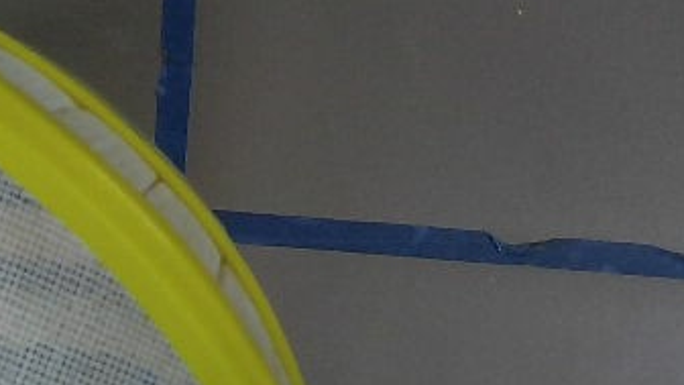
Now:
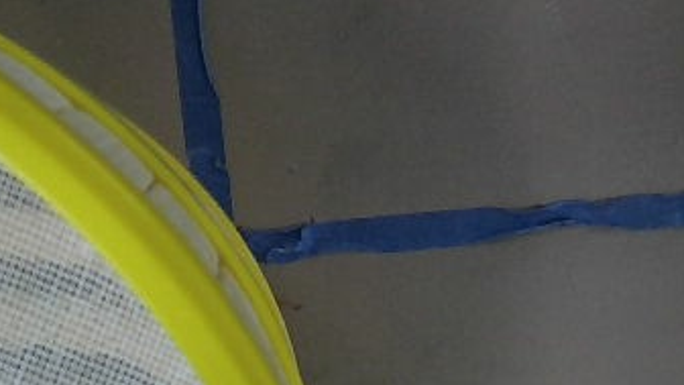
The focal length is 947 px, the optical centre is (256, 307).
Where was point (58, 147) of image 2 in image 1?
moved
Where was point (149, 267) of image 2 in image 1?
moved
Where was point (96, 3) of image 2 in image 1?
out of view
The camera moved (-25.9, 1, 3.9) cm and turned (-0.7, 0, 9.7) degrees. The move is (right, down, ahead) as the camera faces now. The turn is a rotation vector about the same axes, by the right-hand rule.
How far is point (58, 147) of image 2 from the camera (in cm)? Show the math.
In image 1: it moved, so can't triangulate
Estimated depth ≈ 11.9 cm
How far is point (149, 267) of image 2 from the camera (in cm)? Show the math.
In image 1: it moved, so can't triangulate
Estimated depth ≈ 12.0 cm
